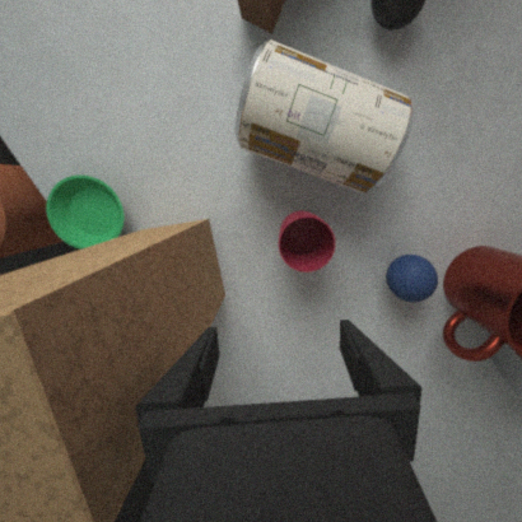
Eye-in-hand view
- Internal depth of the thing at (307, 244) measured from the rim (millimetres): 47
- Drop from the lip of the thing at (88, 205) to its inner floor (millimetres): 11
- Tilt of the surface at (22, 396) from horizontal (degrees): 0
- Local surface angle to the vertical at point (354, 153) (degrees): 61
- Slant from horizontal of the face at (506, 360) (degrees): 90
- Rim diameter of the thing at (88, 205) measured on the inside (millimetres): 60
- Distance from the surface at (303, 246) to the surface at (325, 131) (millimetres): 110
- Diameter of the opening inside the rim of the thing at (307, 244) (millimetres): 41
